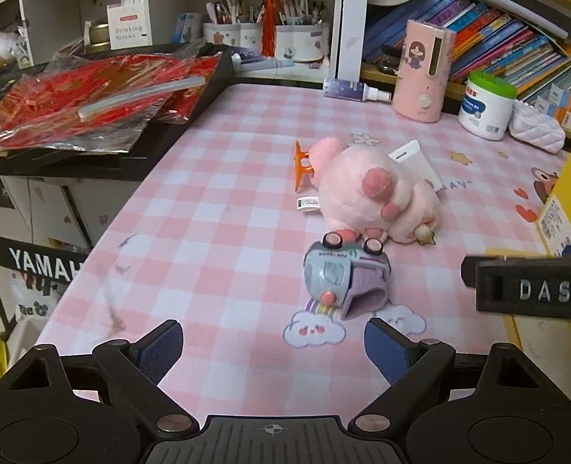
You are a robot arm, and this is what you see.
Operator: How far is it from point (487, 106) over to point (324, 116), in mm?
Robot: It's about 269 millimetres.
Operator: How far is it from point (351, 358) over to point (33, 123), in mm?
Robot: It's about 464 millimetres.
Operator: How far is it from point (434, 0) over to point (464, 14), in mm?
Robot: It's about 66 millimetres.
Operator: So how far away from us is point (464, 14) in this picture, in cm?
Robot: Around 48.8 centimetres.
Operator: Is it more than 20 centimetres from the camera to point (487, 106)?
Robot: Yes.
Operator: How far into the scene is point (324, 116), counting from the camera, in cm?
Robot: Somewhere near 48.1 centimetres.
